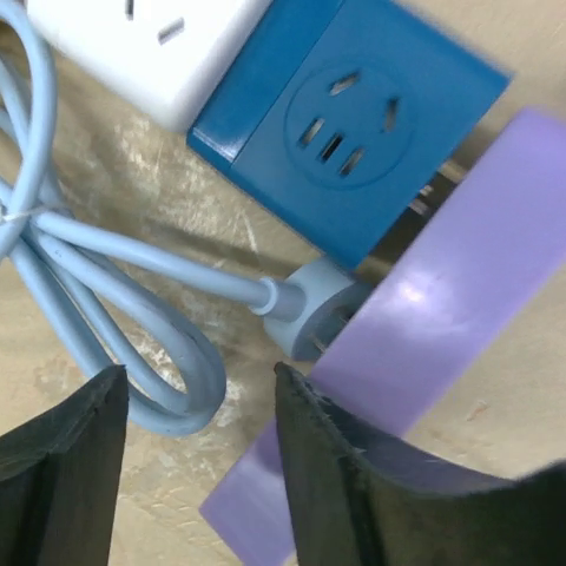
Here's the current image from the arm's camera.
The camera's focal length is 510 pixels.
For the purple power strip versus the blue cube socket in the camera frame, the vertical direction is down.
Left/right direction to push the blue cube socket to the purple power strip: right.
